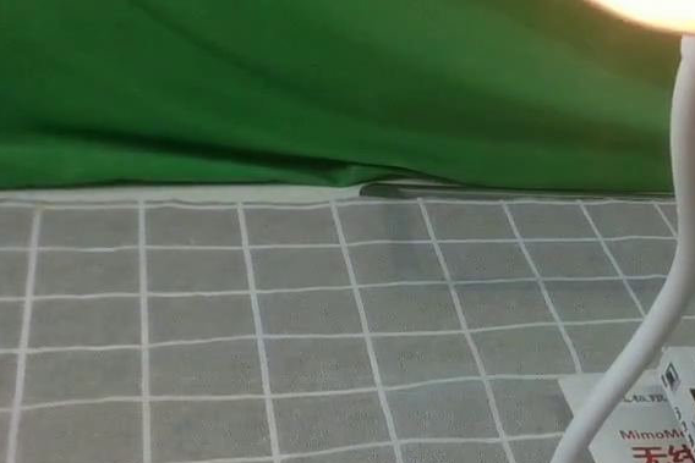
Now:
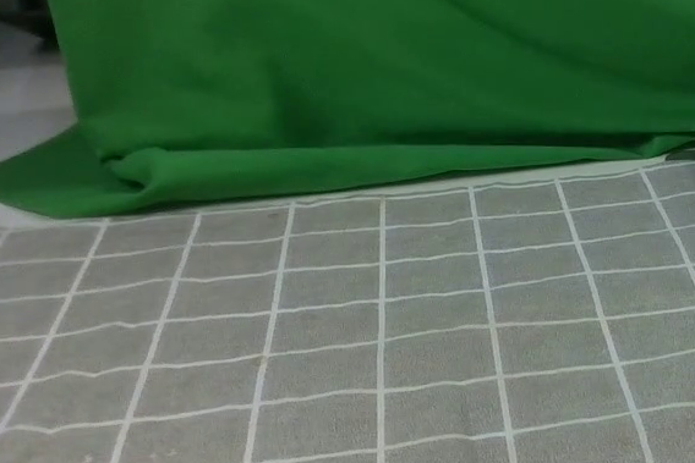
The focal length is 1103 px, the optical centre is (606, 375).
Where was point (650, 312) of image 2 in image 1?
[319, 391]
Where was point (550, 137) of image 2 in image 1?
[236, 152]
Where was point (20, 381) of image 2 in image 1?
out of view
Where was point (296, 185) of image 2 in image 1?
out of view
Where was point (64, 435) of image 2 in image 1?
out of view
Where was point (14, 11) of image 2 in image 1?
out of view
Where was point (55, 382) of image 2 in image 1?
out of view
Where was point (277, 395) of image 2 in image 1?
out of view
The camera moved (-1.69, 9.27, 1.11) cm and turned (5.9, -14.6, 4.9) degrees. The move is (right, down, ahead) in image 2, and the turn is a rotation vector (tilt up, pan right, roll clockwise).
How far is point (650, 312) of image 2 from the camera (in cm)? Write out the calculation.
Same point in image 1: (319, 391)
Lens distortion: small
Corrected for the turn = (319, 391) rotated by (-5.9, 14.6, -4.9) degrees = (612, 515)
Shift in y = 515 - 312 = 203 px
Pixels from centre = 515 - 375 = 140 px
Depth = (focal length · move down - pixels from centre · move ahead) / shift = (1103 · 9.27 - 140 · 1.11) / 203 = (10224.81 - 155.4) / 203 = 10069.41 / 203 = 49.6 cm
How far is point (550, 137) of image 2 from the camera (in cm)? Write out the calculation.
Same point in image 1: (236, 152)
Lens distortion: small
Corrected for the turn = (236, 152) rotated by (-5.9, 14.6, -4.9) degrees = (521, 296)
Shift in y = 296 - 137 = 159 px
Pixels from centre = 296 - 375 = -79 px
Depth = (focal length · move down - pixels from centre · move ahead) / shift = (1103 · 9.27 - (-79) · 1.11) / 159 = (10224.81 - (-87.69)) / 159 = 10312.5 / 159 = 64.9 cm
